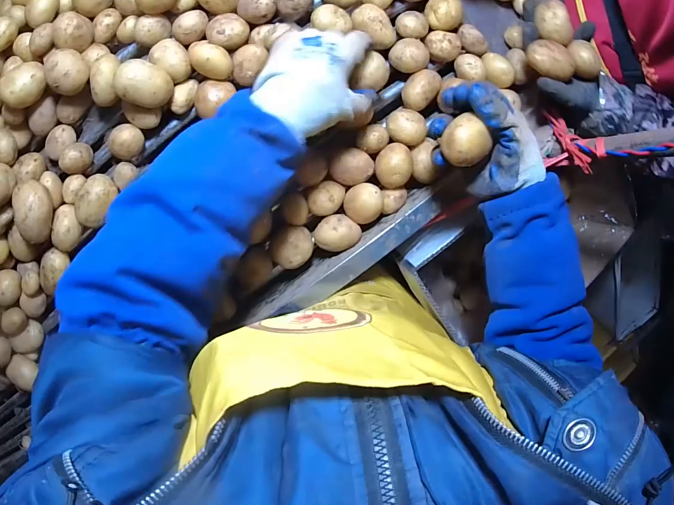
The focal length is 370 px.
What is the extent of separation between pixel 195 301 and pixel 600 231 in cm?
70.8

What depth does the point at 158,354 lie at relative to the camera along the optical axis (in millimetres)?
226

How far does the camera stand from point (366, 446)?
14.6 centimetres

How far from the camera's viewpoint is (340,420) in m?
0.154

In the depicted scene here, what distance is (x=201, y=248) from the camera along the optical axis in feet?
0.791

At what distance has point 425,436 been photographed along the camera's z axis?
5.82 inches

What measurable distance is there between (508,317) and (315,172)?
0.259 meters

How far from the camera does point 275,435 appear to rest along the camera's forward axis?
0.148 metres

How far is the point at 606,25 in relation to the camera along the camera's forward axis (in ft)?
1.119

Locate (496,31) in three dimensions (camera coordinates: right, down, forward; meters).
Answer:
(0.252, -0.322, 0.443)

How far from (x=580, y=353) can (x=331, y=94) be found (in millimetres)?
339

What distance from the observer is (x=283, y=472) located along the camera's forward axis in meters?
0.132

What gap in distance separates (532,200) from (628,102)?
0.253m

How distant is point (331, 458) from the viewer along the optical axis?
14.0 cm

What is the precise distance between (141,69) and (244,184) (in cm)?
19.6

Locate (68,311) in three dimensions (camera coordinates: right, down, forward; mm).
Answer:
(-193, 48, 214)

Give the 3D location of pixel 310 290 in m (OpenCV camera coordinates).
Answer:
(-0.030, 0.044, 0.417)
